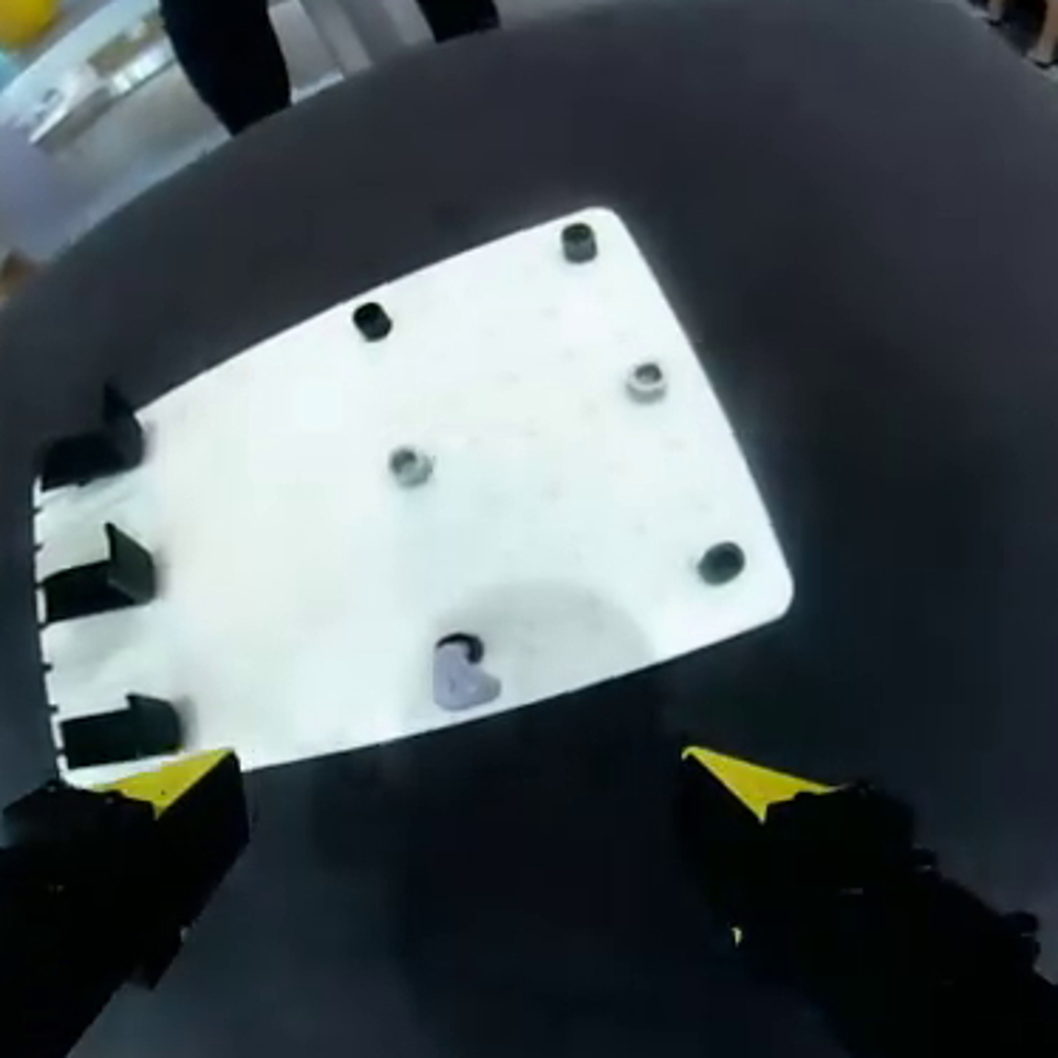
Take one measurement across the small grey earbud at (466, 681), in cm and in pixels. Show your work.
Physical size ≈ 2.2 cm
Edges: (466, 635), (466, 708)
Size in the image = 708 − 635 = 73 px
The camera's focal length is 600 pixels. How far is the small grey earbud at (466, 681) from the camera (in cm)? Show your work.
Depth = focal length × physical size ÷ size in the image = 600 × 2.2 ÷ 73 = 18.1 cm
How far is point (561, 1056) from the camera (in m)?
0.145
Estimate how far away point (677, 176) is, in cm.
19.6
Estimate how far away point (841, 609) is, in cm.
15.5
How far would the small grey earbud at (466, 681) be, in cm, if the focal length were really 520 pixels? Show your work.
Depth = focal length × physical size ÷ size in the image = 520 × 2.2 ÷ 73 = 15.7 cm
